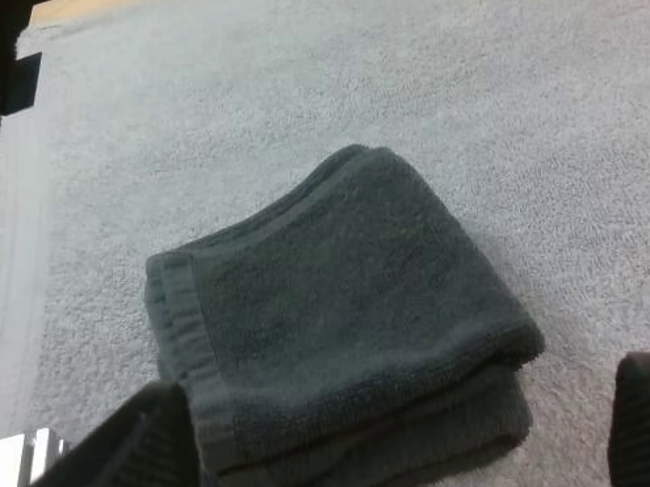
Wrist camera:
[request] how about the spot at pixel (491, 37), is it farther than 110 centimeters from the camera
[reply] no
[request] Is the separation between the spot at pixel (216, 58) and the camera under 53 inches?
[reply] yes
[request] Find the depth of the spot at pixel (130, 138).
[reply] roughly 52.6 centimeters
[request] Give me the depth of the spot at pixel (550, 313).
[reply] roughly 36.9 centimeters
